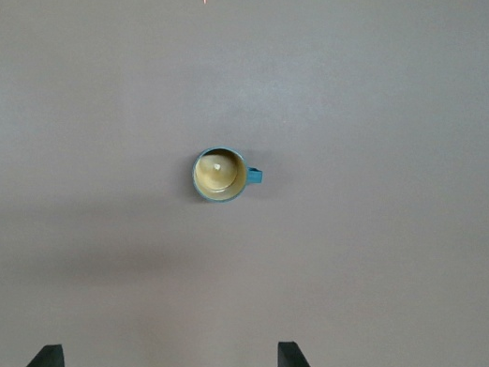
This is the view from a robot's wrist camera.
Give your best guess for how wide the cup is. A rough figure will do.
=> 90 millimeters
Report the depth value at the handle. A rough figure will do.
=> 595 millimeters
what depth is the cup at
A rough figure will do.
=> 615 millimeters
